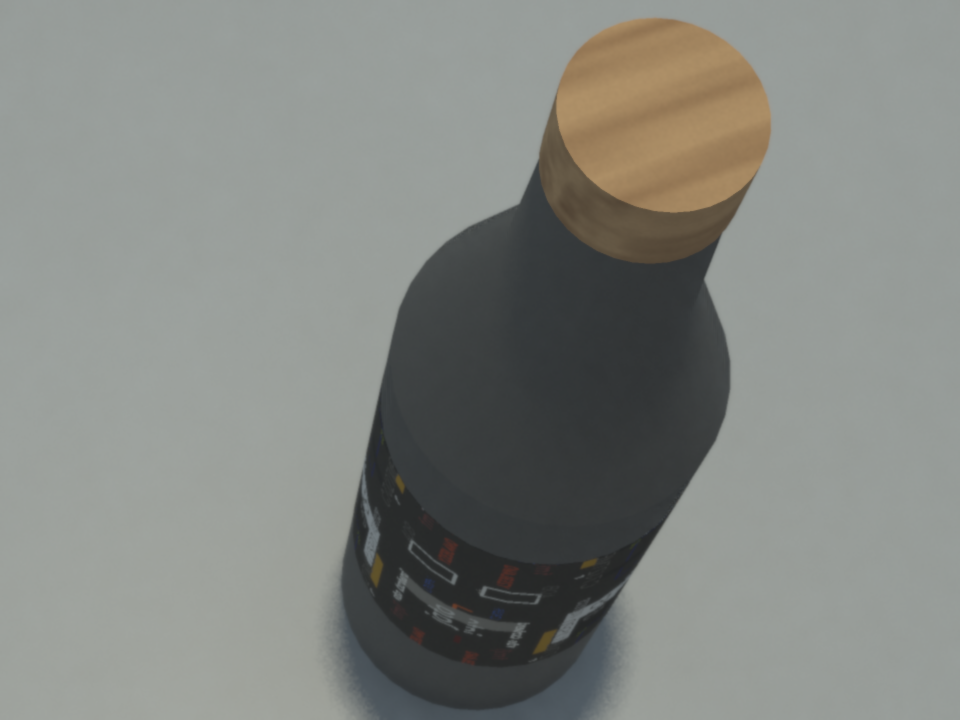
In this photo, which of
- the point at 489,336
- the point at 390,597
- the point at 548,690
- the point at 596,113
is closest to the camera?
the point at 596,113

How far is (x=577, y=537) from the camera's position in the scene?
1.305ft

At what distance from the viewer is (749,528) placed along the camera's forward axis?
0.542 m

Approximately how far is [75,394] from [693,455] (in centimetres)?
19.2

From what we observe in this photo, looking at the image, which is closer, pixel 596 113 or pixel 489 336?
pixel 596 113

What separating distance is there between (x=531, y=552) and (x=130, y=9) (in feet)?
0.748

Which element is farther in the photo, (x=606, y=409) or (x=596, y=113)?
(x=606, y=409)

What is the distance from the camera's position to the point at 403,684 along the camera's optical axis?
515 mm

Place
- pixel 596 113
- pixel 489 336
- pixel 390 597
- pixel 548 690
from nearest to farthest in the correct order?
1. pixel 596 113
2. pixel 489 336
3. pixel 390 597
4. pixel 548 690

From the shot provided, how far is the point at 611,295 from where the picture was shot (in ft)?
1.108

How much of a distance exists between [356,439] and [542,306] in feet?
0.636

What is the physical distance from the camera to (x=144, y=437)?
533 mm

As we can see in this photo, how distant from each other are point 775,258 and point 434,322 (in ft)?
0.666

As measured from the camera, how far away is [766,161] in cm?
57.9

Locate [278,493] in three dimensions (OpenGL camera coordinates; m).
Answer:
(-0.047, -0.031, -0.532)

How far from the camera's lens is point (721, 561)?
53.8 cm

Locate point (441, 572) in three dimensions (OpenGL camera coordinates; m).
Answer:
(-0.007, -0.040, -0.433)

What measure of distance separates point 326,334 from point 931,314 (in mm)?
149

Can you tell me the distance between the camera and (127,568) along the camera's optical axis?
521mm

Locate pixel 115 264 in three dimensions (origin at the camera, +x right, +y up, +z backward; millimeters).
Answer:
(-87, 23, -548)

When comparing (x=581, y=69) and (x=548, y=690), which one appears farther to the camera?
(x=548, y=690)

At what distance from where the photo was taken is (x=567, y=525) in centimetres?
39.1

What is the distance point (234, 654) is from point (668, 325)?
0.197 meters
